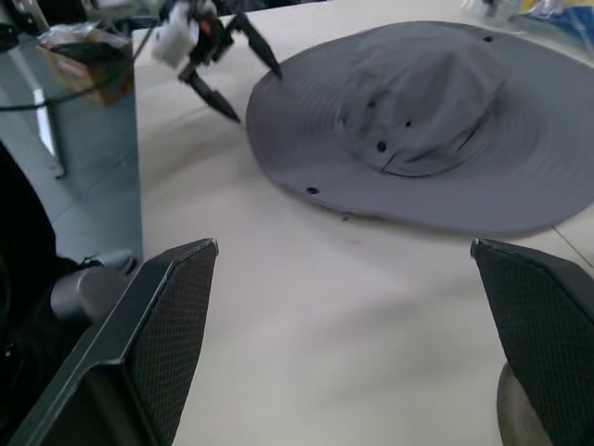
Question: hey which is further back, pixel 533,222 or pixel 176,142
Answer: pixel 176,142

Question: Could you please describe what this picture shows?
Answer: A wide-brimmed grey hat lies on a pale tabletop, with dark textured gripper fingers in the foreground and another black-and-white gripper-like device near the top left.

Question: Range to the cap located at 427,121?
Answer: approx. 0.294 metres

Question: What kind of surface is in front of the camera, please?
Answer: It is a smooth, pale tabletop.

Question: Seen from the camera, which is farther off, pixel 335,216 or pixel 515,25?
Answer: pixel 515,25

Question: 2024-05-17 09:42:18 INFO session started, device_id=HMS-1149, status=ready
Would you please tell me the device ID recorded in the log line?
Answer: The device ID in the log line is HMS-1149.

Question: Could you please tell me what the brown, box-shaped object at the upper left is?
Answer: A cardboard box

